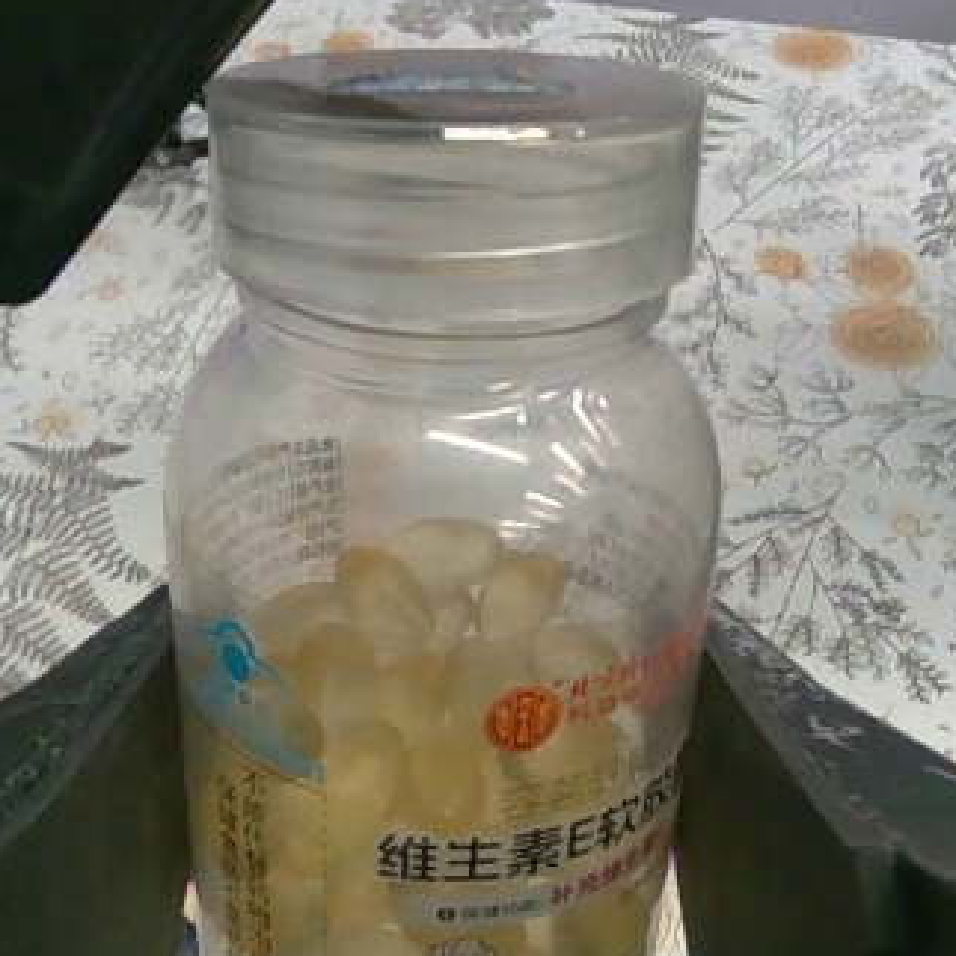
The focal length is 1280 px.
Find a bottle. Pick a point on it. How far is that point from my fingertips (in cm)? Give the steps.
Where the fingertips would meet: pixel (432, 617), depth ≈ 14.9 cm
Bottle: pixel (440, 464), depth ≈ 9.6 cm
Ahead = object depth − fingertip depth = 9.6 − 14.9 = -5.3 cm
Right of the fingertips ≈ 0.1 cm
Down from the fingertips ≈ -1.8 cm
Total distance = √(ahead² + right² + down²) = √((-5.3)² + 0.1² + (-1.8)²) = 5.6 cm
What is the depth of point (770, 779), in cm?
9.6
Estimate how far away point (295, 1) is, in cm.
71.5
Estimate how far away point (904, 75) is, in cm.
62.2
